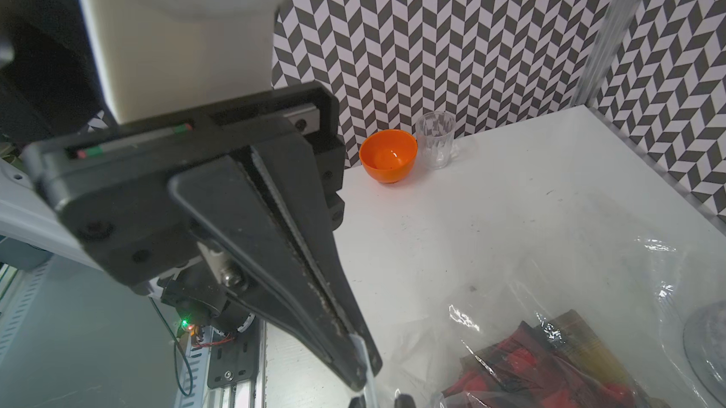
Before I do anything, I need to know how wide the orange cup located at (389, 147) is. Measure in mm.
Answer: 115
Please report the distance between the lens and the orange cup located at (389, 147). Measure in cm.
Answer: 60.6
